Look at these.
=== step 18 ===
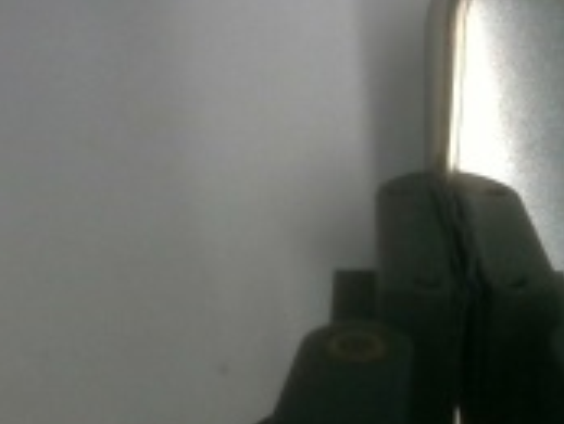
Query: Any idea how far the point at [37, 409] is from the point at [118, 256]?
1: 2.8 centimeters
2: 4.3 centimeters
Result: 1
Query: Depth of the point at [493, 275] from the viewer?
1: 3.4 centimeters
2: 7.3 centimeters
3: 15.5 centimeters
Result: 2
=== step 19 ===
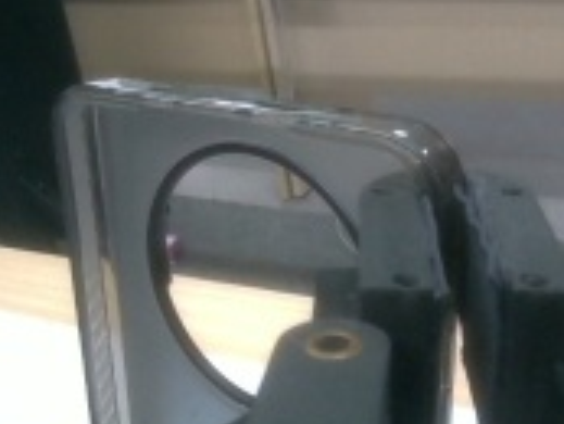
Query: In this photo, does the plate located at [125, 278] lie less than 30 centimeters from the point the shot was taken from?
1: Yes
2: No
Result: 1
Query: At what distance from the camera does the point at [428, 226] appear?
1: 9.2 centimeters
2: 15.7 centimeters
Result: 1
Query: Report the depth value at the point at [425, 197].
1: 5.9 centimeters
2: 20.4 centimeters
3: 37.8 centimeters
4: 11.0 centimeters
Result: 4
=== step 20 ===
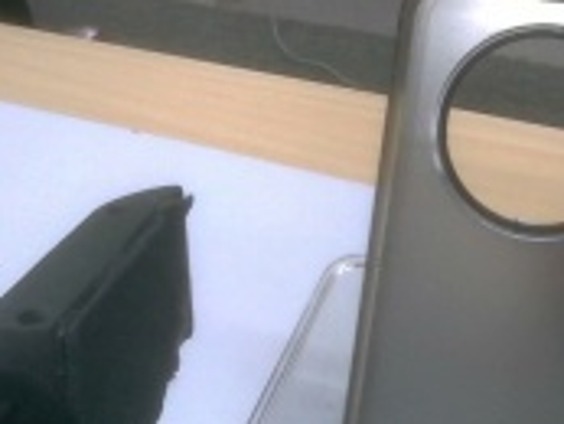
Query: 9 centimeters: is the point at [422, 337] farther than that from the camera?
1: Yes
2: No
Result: 1
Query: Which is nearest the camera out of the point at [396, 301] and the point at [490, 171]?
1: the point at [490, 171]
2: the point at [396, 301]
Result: 2
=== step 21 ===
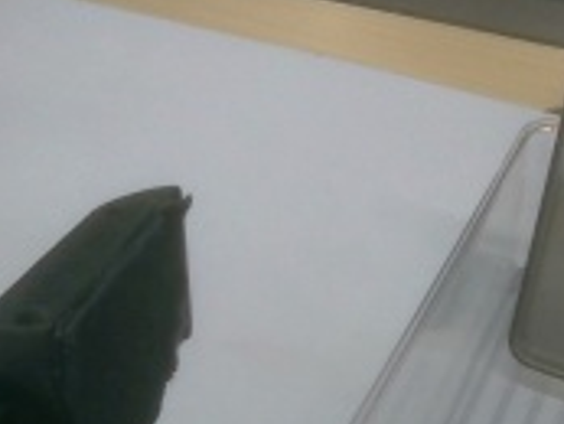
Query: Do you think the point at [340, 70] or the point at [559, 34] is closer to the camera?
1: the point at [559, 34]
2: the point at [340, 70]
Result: 2
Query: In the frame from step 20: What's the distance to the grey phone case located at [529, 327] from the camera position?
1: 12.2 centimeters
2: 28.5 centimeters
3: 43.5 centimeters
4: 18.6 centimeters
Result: 4
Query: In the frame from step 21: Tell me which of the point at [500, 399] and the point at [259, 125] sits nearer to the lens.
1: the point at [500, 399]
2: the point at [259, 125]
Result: 1
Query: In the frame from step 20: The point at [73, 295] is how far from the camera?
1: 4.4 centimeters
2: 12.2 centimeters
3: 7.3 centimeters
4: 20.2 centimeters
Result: 3
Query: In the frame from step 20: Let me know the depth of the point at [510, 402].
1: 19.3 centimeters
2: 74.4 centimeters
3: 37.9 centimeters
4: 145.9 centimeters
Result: 1
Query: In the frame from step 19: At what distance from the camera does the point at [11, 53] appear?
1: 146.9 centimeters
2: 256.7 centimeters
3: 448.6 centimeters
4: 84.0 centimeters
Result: 1
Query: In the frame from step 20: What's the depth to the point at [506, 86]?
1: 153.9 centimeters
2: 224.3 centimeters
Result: 1
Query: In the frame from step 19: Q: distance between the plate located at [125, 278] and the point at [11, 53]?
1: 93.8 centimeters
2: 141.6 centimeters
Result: 2
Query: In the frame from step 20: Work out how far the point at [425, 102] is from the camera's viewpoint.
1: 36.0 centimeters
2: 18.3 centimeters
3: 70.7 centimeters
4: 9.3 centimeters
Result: 2
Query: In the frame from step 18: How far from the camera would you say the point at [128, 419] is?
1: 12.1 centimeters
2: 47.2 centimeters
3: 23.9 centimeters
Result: 1
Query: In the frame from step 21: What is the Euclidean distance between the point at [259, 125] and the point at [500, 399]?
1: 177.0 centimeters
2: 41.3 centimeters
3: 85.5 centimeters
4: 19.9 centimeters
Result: 4
